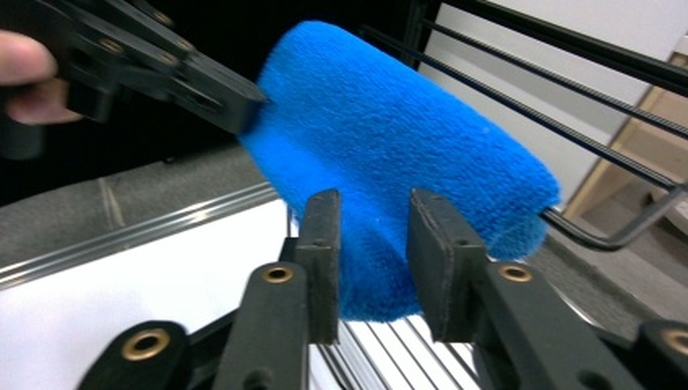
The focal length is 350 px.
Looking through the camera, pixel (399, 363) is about 13in away.
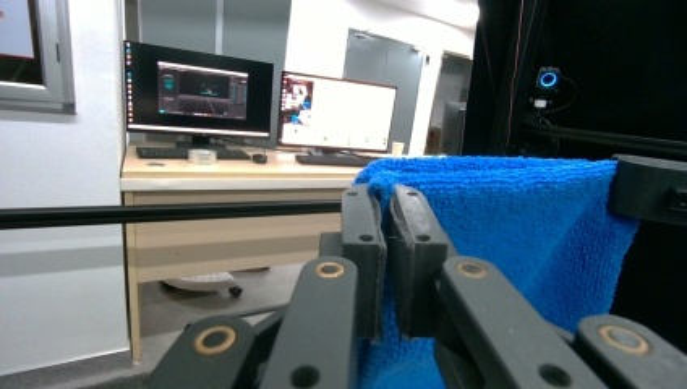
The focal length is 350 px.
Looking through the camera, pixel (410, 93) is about 184in away.
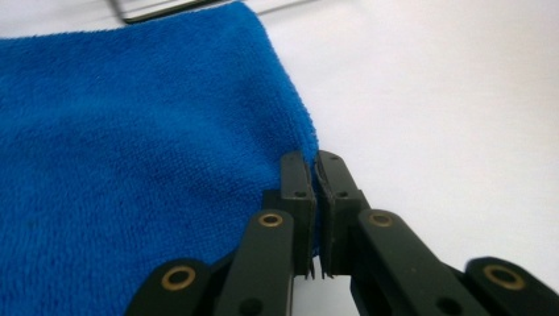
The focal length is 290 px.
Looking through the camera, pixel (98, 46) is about 7in away.
